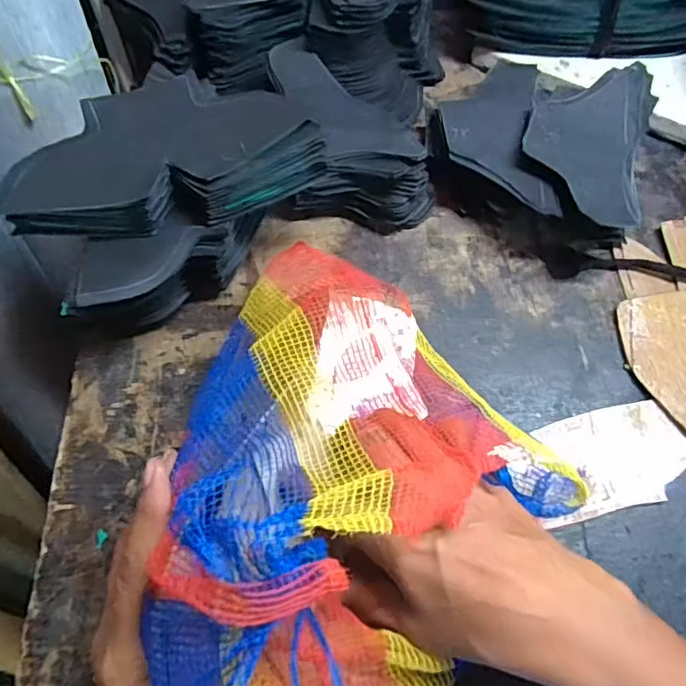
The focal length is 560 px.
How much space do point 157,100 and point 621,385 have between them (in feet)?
1.243

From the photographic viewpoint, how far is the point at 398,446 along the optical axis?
0.286 meters

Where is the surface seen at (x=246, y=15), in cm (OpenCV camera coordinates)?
(-7.4, -25.6, 42.8)

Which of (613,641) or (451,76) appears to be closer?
(613,641)

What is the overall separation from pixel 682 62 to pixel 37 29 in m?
0.547

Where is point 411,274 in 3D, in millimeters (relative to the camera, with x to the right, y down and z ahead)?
(56, -56, 436)

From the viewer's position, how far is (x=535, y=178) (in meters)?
0.406

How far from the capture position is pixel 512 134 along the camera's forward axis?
42.1 cm

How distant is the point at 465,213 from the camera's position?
1.491 feet

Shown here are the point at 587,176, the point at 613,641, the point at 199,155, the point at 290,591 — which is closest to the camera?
the point at 290,591

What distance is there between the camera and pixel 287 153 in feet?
1.164

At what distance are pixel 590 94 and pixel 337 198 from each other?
21.8 cm

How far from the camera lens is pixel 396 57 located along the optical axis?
490 millimetres

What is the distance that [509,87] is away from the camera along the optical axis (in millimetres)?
443

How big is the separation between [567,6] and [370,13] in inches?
7.28

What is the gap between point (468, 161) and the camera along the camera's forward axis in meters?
0.410

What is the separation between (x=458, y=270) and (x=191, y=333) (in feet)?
0.690

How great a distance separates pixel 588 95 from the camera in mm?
423

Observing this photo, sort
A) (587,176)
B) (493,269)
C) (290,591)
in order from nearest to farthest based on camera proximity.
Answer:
(290,591) → (587,176) → (493,269)

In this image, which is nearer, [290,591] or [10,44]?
[290,591]

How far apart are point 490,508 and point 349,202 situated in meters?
0.265

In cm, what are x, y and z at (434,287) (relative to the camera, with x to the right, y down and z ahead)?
(7.3, -4.5, 43.1)
